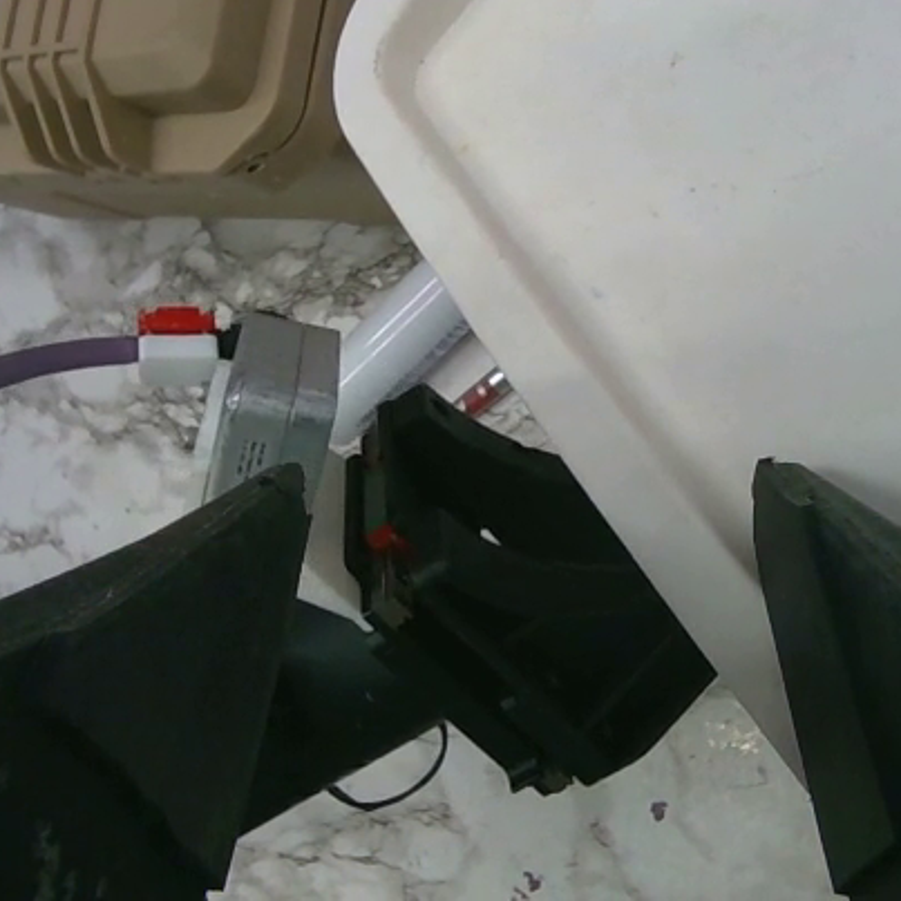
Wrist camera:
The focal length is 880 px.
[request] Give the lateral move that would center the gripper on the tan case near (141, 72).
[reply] Looks like 14.3 centimeters left.
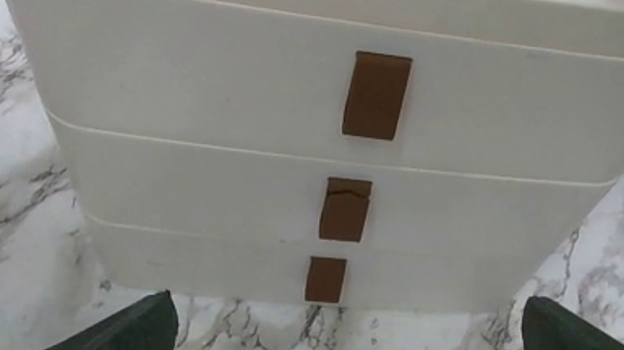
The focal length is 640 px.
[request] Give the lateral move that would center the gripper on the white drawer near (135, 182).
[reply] Looks like 10.4 centimeters left.
